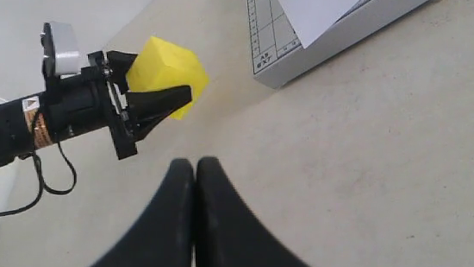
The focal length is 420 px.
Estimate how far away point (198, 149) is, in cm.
50.2
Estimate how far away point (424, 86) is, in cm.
31.2
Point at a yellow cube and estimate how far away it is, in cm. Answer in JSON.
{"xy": [165, 66], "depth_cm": 42.1}
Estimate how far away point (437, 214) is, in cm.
26.9
